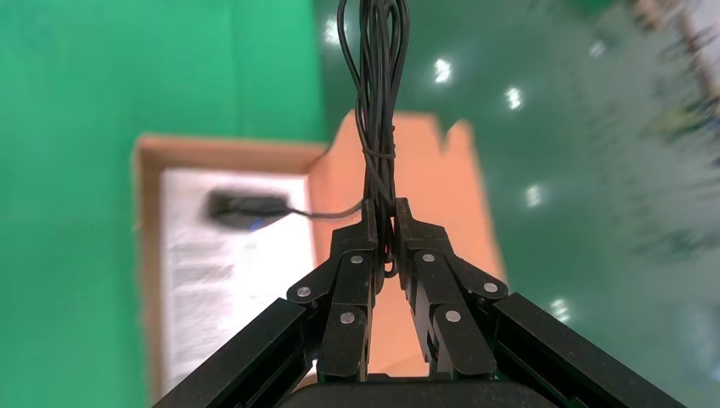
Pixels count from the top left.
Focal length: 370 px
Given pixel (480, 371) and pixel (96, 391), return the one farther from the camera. pixel (96, 391)
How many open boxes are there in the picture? There is one open box.
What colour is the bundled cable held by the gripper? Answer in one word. Black
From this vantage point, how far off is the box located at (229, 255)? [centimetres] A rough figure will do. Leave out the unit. 35
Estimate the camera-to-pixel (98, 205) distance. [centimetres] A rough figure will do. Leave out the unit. 30
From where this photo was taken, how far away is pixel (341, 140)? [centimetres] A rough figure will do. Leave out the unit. 38
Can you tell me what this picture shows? A black gripper holds a bundle of looped cable above an open cardboard box, which has a dark object on a white sheet inside and sits on a green surface.
